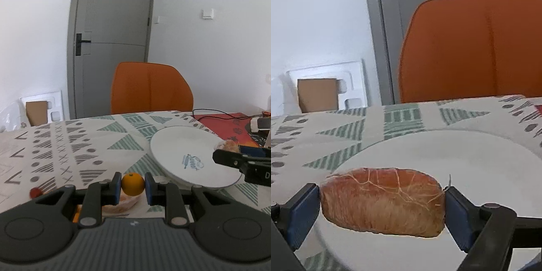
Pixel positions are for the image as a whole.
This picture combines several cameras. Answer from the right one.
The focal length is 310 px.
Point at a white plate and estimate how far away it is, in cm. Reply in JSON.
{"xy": [497, 166], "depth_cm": 28.6}
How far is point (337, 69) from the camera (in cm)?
172.7
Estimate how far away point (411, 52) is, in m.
0.680
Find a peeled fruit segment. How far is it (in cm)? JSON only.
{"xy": [384, 206], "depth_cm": 13.0}
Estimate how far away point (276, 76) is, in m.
1.780
